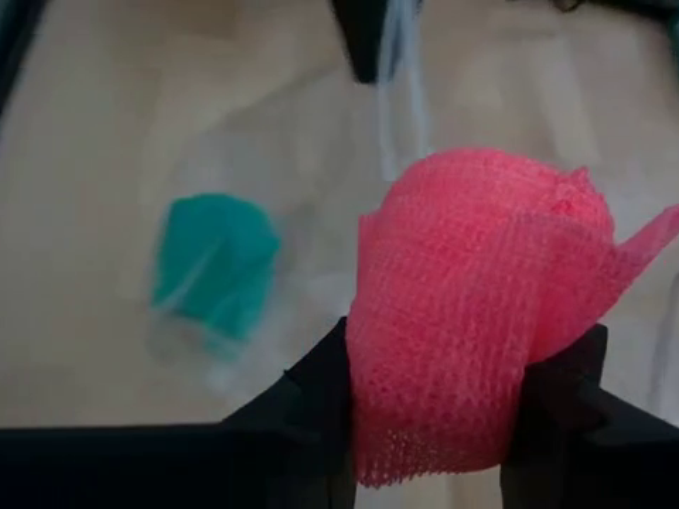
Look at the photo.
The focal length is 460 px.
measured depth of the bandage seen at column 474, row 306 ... 0.073 metres
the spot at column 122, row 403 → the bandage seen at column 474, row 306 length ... 0.202 metres
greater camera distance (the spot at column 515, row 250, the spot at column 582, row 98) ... The spot at column 582, row 98
